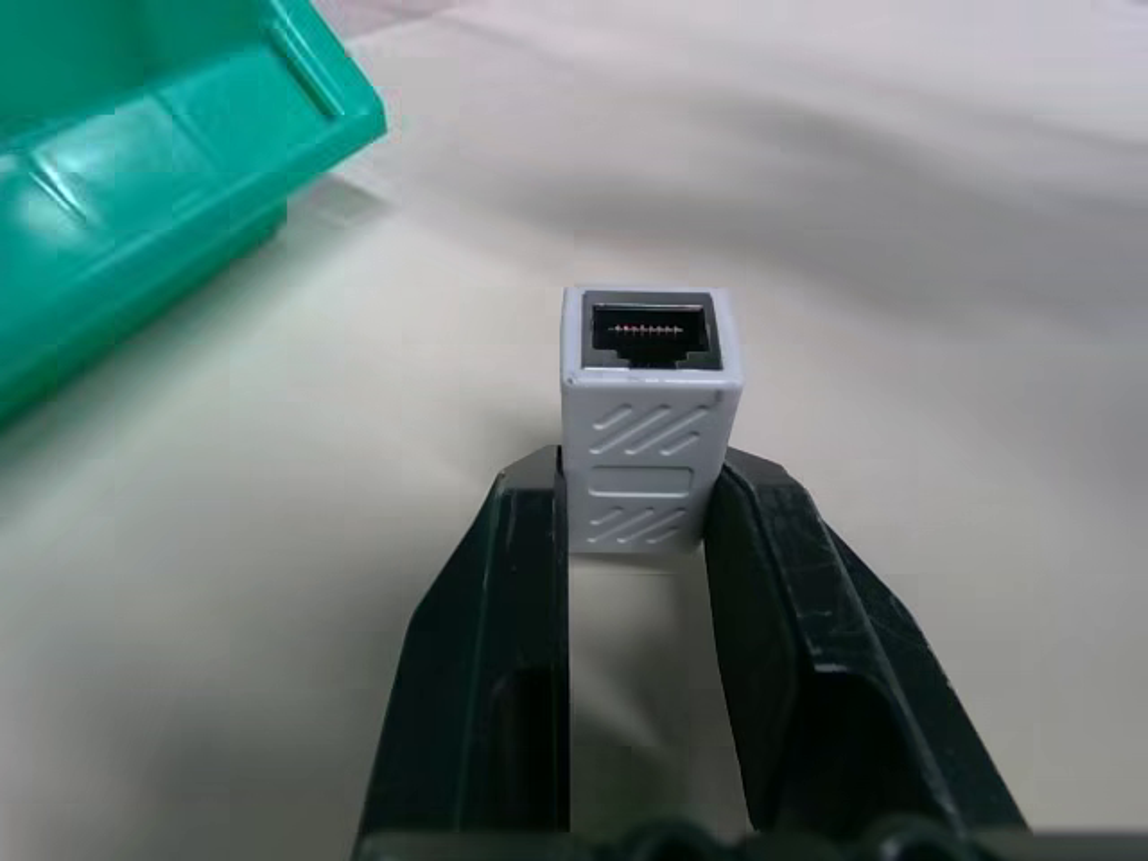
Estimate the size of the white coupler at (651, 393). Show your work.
Actual span: about 3.6 cm
Opposite edges: (651, 289), (651, 555)
Span in the image = 555 - 289 = 266 px
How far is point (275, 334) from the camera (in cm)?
14.6
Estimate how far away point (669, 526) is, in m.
0.095
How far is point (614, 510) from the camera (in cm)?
9.3
